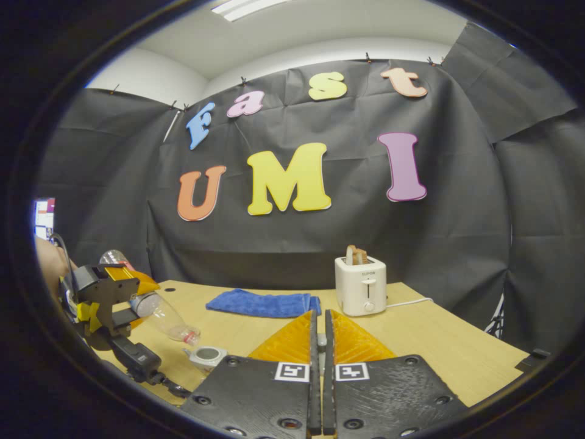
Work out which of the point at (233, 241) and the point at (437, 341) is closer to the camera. the point at (437, 341)
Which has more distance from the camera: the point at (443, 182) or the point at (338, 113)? the point at (338, 113)
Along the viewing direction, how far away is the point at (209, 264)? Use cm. 85.2 centimetres
